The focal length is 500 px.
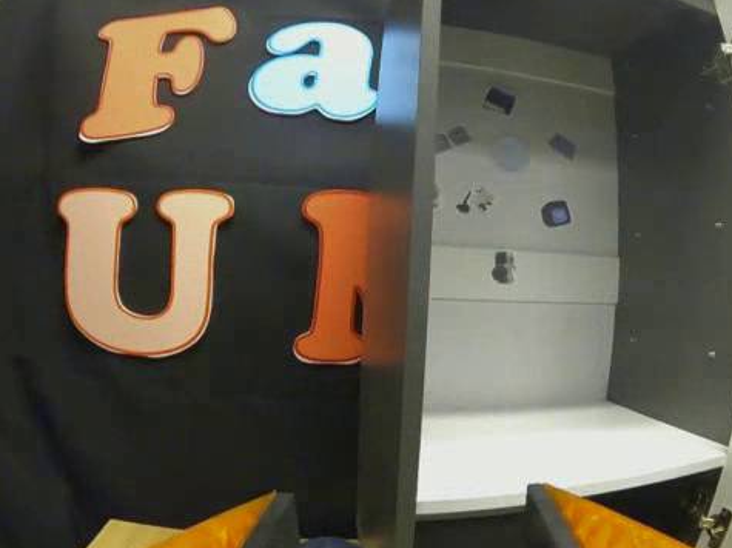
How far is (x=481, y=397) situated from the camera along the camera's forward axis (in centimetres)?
66.9

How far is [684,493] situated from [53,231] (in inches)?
41.36

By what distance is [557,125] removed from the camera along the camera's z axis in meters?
0.69

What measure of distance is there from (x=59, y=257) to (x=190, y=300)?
0.27m

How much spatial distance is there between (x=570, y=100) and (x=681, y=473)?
0.62 m

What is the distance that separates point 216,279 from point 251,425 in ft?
0.92

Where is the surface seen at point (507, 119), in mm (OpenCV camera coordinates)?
(208, -263, 679)

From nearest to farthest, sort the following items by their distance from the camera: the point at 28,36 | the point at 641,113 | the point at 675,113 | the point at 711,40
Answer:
the point at 711,40 → the point at 675,113 → the point at 641,113 → the point at 28,36

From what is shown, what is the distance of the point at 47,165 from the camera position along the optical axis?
744 mm

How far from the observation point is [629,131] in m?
0.65

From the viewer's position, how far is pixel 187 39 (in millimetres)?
783

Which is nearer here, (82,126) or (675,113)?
(675,113)

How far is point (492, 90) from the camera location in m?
0.68

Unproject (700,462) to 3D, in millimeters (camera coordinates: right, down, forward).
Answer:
(336, 221, 383)

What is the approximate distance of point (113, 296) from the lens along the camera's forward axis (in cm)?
75.2

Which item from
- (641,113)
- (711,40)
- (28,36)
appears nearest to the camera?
(711,40)

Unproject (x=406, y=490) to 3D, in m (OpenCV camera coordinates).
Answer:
(0.028, 0.189, 0.345)

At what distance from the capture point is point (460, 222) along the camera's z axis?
0.67 metres

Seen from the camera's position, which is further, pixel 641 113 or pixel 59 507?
pixel 59 507

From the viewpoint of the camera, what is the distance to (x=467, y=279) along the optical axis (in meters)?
0.66

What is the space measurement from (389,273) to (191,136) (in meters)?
0.53

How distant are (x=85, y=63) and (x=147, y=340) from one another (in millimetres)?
606
